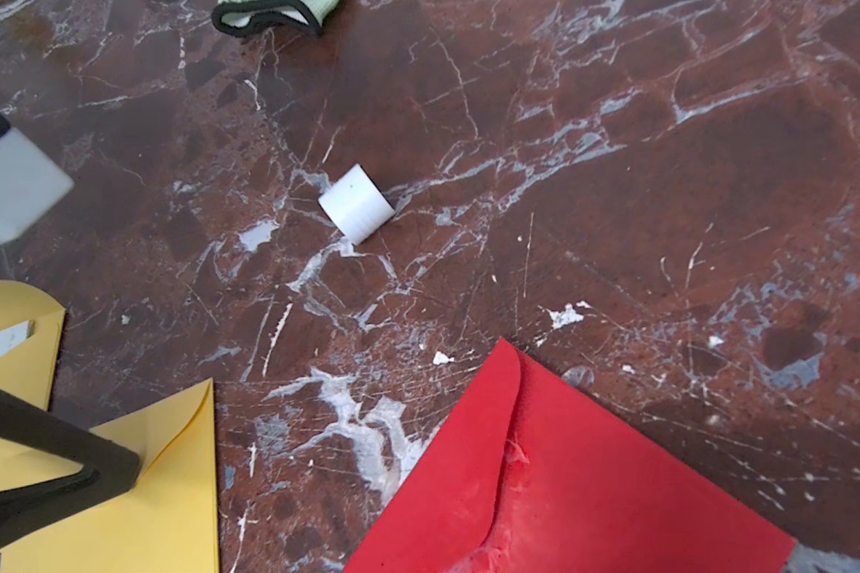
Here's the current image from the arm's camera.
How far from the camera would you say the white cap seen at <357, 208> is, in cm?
20.3 centimetres
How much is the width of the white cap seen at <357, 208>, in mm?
22 millimetres
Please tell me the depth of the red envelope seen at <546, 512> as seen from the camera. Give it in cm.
16.0 centimetres
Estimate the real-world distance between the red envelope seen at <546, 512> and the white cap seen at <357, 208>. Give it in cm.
13.4 centimetres
